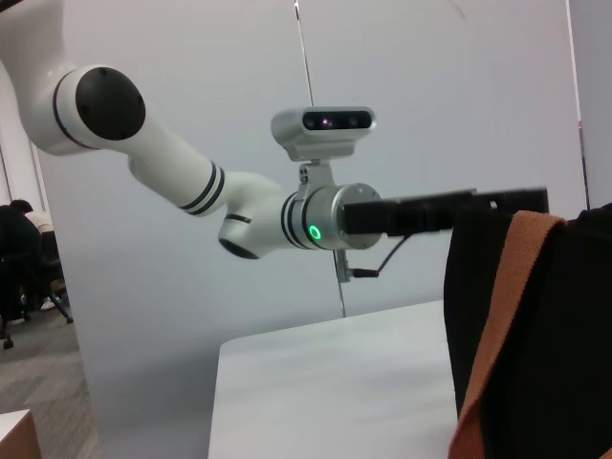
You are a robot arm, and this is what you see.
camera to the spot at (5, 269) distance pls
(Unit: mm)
3854
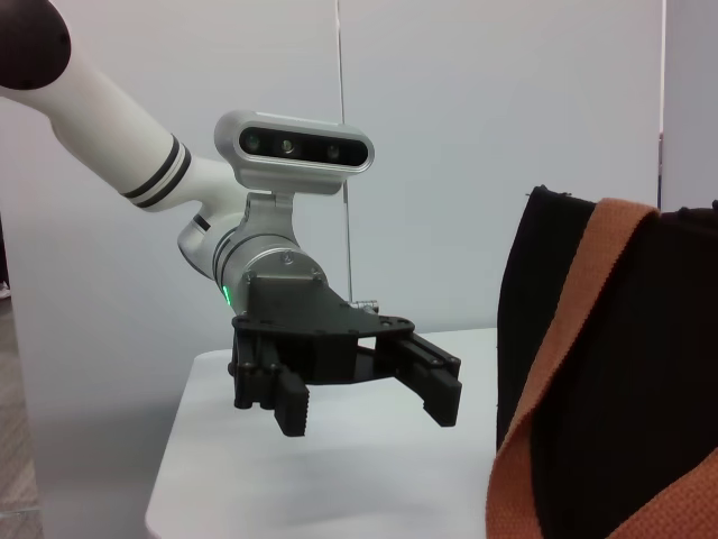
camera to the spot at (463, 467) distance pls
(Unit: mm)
485
